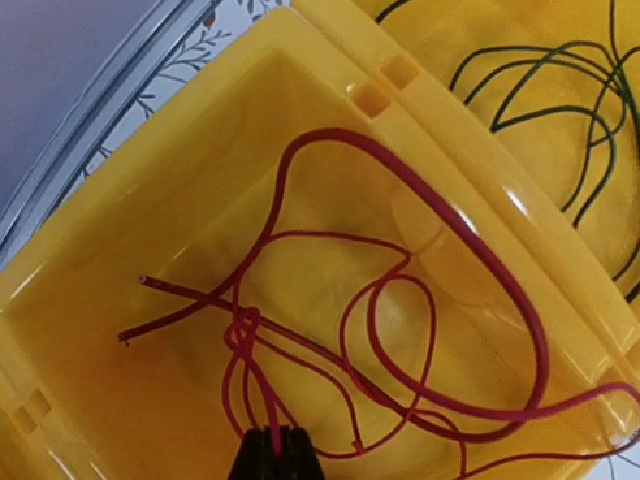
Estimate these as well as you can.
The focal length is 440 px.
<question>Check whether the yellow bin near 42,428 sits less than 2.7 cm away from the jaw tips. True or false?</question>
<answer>False.</answer>
